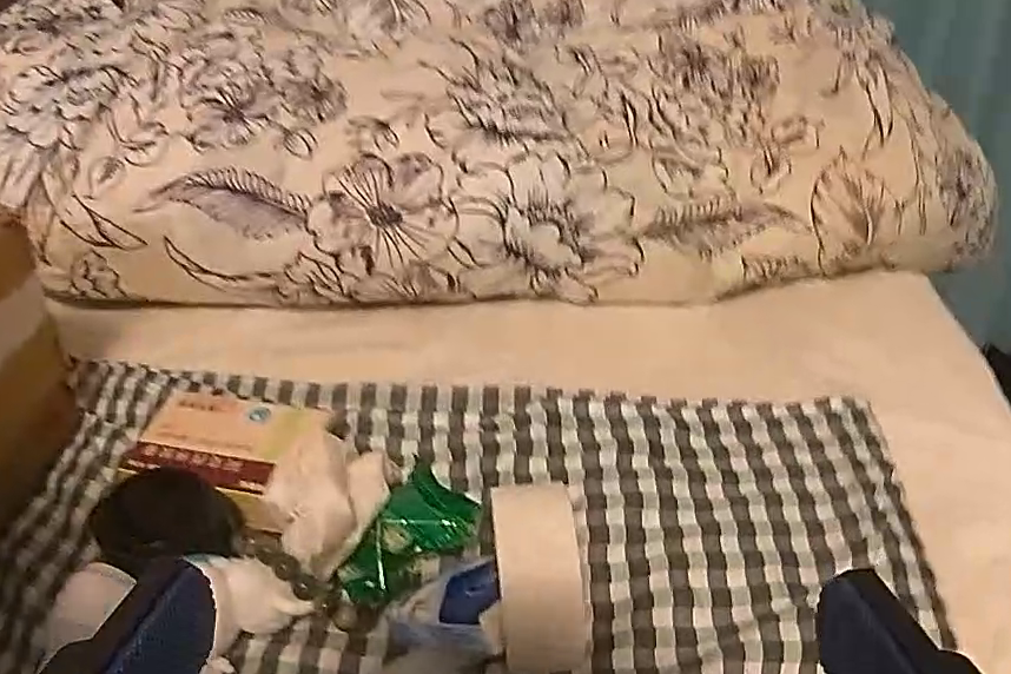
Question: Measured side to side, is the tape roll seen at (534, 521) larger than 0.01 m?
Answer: yes

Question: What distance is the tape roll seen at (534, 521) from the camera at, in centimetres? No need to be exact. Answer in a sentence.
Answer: The camera is separated from the tape roll seen at (534, 521) by 27 cm.

